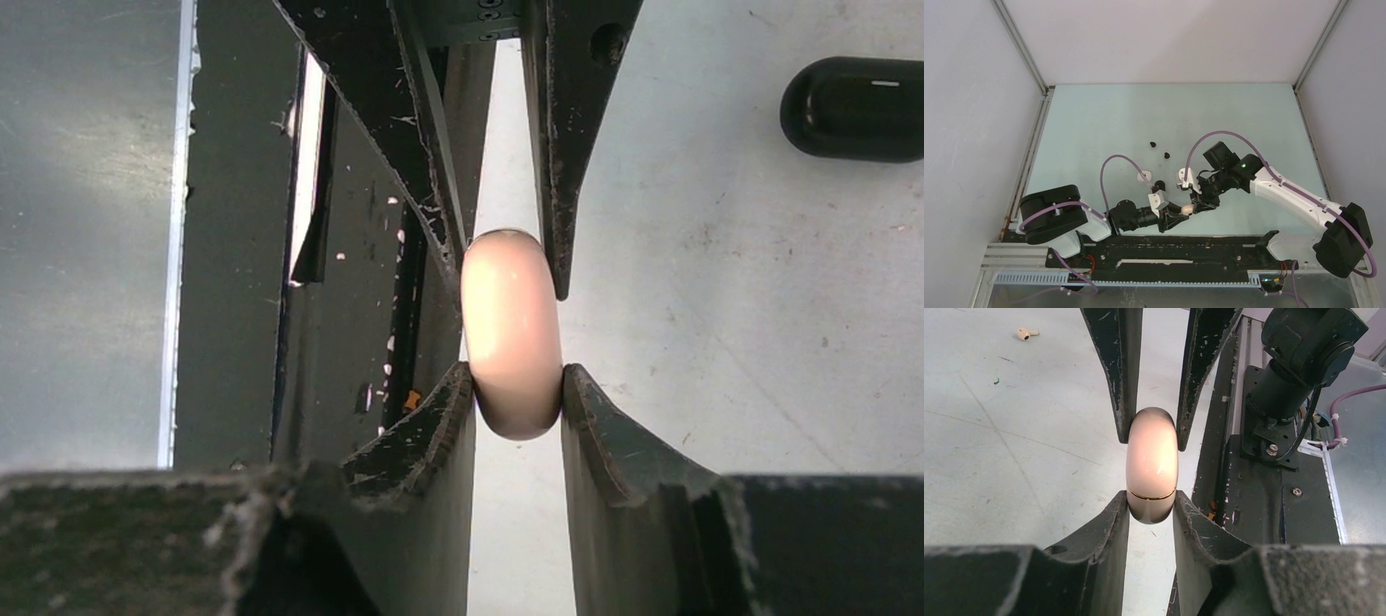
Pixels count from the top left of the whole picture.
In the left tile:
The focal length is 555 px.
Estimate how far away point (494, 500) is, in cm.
27.9
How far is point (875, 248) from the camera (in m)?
0.24
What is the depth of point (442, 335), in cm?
27.9
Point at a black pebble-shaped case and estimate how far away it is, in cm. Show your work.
Location: (872, 110)
Opposite edges: (869, 161), (875, 58)
Span in the image = sqrt((875 - 869)**2 + (161 - 58)**2) = 103 px
Real span ~ 3.9 cm
Depth = focal length * real span / span in the image = 555 * 3.9 / 103 = 21.0 cm
